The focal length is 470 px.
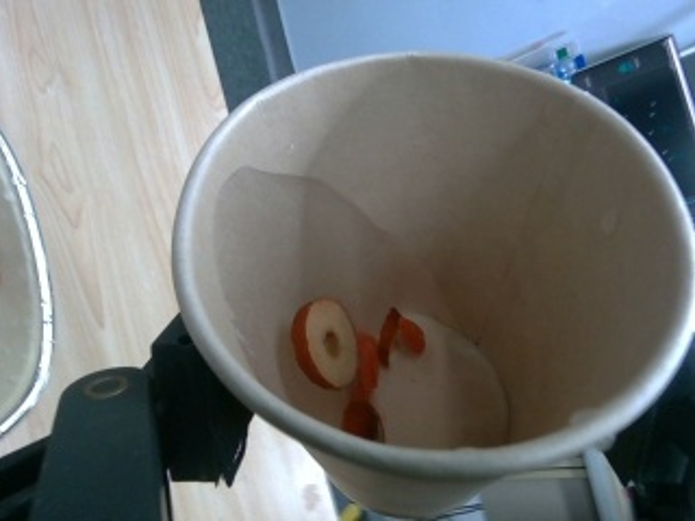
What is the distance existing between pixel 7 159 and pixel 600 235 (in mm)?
207

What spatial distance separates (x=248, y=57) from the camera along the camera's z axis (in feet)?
5.25

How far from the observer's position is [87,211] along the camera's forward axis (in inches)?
13.57

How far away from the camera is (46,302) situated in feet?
0.60

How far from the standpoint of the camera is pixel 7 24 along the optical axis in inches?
13.05

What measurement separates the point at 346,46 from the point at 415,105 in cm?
161.7

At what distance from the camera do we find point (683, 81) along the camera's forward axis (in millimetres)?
1484

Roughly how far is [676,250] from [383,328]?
104mm

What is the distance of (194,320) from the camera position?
63mm

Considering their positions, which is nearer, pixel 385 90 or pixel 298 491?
pixel 385 90

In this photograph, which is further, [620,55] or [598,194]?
[620,55]

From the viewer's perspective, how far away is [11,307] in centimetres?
18.6

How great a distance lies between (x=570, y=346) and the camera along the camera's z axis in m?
0.09

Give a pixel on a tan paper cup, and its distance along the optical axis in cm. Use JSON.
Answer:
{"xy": [431, 270], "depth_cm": 15.0}

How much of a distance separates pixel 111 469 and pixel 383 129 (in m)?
0.08

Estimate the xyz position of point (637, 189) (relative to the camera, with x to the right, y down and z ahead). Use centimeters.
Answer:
(4.8, -1.2, 7.6)

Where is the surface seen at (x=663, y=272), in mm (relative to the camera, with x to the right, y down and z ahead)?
(47, 2, 67)

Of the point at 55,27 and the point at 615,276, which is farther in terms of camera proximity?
the point at 55,27
